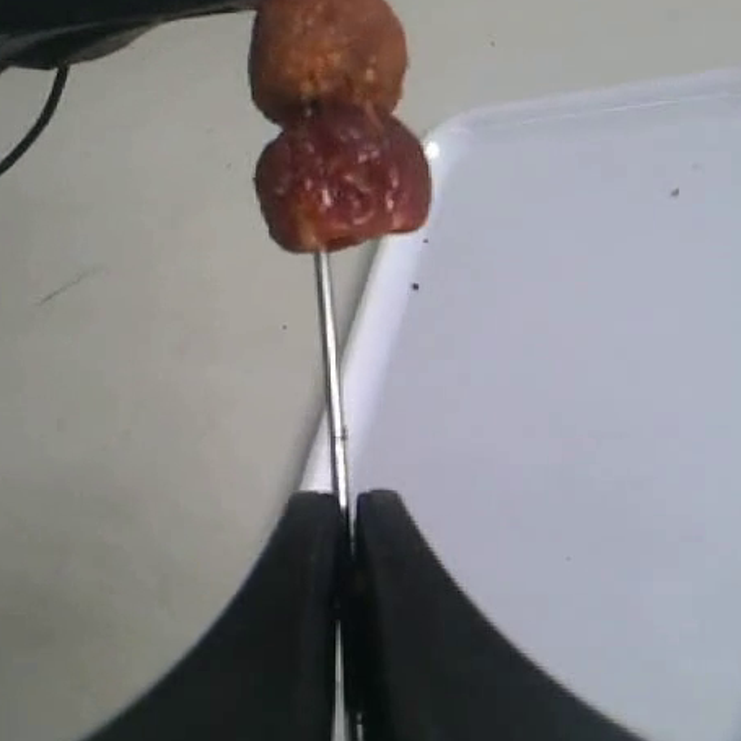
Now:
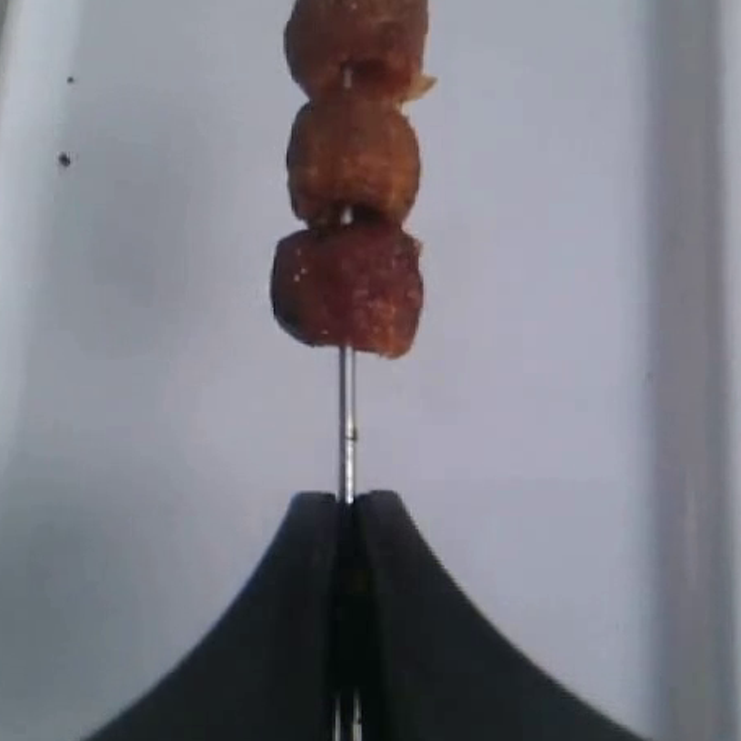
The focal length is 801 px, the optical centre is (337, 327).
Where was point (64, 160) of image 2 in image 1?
[415, 286]
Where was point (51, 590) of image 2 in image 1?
hidden
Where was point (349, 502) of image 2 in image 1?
on the gripper
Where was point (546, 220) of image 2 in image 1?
[727, 338]
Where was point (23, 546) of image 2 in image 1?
hidden
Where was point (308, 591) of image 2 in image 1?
on the gripper
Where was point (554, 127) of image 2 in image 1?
[738, 281]
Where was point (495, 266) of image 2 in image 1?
[689, 364]
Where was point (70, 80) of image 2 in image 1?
[426, 242]
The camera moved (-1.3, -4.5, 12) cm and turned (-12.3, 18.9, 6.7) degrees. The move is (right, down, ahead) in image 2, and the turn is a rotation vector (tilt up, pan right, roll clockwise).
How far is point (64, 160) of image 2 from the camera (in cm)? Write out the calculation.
In image 1: (415, 286)
Lens distortion: small
Corrected for the turn = (415, 286) rotated by (12.3, -18.9, -6.7) degrees = (128, 111)
Disparity in x = 128 - 64 = 64 px
Pixels from centre = 128 - 337 = -209 px
Depth = (focal length · move right - pixels from centre · move ahead) / disparity = (801 · (-1.3) - (-209) · 12) / 64 = (-1041.3 - (-2508)) / 64 = 1466.7 / 64 = 22.9 cm
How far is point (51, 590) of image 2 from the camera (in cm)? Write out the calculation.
In image 1: hidden, so can't triangulate
Depth ≈ 19.7 cm
